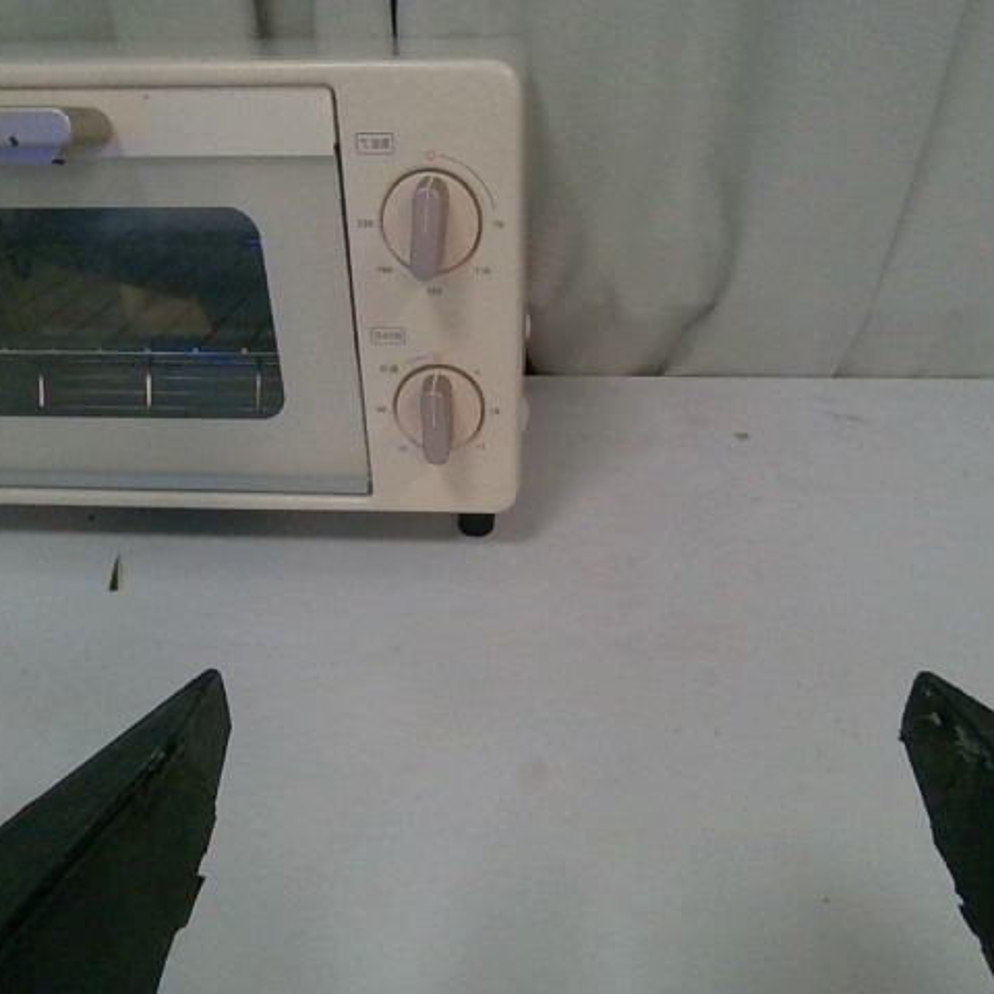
Operator: Should the hand be moved left or right to match up with the oven at (317, 444)? Format: JSON
Robot: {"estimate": "left"}
Operator: how far forward must the claw go to be level with the oven at (317, 444)
In centimeters, please. Format: JSON
Robot: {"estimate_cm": 23.7}
